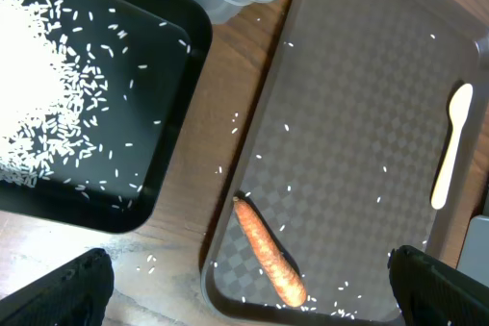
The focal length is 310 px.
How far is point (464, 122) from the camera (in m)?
0.398
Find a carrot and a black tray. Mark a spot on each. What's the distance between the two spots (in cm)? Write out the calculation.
Carrot: pixel (283, 277), depth ≈ 30.0 cm
Black tray: pixel (367, 75), depth ≈ 34.6 cm
Gap in the image plane ≈ 22.8 cm
Depth gap = 34.6 − 30.0 = 4.6 cm
Distance = √(gap in the image plane² + depth gap²) = √(22.8² + 4.6²) = 23.3 cm
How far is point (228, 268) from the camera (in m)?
0.305
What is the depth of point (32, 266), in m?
0.248
